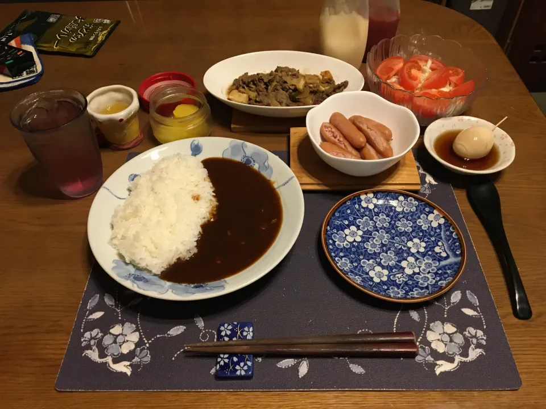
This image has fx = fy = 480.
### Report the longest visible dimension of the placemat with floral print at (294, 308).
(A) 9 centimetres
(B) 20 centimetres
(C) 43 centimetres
C

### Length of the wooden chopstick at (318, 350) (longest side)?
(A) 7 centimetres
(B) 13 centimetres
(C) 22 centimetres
C

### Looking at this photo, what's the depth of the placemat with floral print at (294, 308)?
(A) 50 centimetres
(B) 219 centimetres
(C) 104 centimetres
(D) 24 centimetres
A

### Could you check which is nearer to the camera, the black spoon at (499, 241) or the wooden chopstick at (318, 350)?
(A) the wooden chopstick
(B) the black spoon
A

